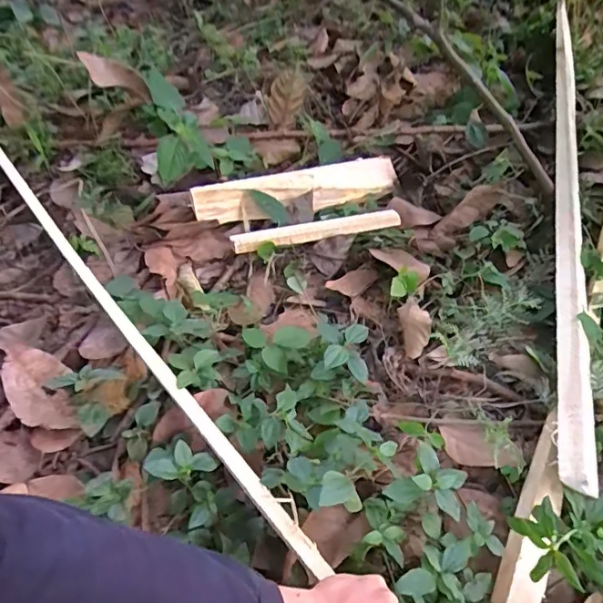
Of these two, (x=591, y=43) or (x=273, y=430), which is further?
(x=591, y=43)

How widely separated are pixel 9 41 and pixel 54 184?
0.255m

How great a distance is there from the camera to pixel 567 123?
88.1 centimetres

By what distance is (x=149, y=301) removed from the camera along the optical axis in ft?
2.442

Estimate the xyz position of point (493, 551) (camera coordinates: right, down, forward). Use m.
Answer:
(0.190, 0.247, 0.510)

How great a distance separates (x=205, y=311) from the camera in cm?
73.5

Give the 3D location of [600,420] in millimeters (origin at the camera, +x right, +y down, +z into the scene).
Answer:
(335, 133, 581)

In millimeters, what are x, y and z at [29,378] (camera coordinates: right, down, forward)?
(-334, 96, 672)

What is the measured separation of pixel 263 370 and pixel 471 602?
341 mm

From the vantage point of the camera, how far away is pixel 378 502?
539mm

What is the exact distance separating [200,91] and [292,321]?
52.0 cm

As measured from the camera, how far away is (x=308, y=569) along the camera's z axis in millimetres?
481

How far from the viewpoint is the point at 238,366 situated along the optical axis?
2.273 feet

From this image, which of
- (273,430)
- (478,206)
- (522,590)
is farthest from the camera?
(478,206)

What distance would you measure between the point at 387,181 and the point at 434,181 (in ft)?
0.267

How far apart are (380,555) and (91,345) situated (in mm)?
446

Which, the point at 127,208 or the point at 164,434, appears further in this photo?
the point at 127,208

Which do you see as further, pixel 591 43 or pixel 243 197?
pixel 591 43

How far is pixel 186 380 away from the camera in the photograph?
64.0 cm

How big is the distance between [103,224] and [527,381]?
2.152ft

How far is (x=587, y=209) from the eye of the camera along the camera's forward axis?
792 mm

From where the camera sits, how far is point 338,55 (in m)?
1.115

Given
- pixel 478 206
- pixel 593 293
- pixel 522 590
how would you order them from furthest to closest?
pixel 478 206, pixel 593 293, pixel 522 590
